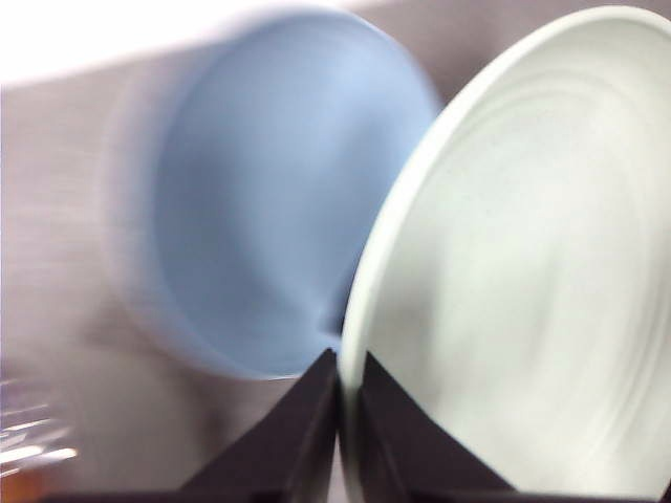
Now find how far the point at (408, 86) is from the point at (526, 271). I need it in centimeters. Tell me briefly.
~14.5cm
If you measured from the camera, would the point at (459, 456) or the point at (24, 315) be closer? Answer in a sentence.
That's the point at (459, 456).
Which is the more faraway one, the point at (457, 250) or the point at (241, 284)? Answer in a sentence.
It's the point at (241, 284).
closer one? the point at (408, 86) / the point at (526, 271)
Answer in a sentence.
The point at (526, 271) is nearer.
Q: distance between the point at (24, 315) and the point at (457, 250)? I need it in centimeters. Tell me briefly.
Around 49.8cm, point to point.
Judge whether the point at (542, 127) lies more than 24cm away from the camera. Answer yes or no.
no
